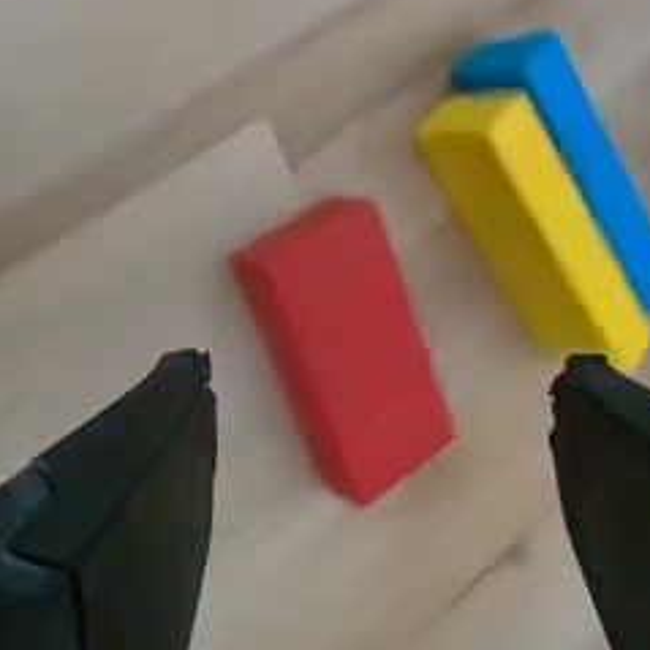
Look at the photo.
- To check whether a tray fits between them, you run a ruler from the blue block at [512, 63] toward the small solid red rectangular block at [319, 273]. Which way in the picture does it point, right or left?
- Left.
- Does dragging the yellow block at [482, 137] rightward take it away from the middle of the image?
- Yes.
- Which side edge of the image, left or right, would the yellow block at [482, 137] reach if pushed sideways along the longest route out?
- Left.
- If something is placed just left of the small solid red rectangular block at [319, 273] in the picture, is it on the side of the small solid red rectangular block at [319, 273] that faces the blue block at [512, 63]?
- No.
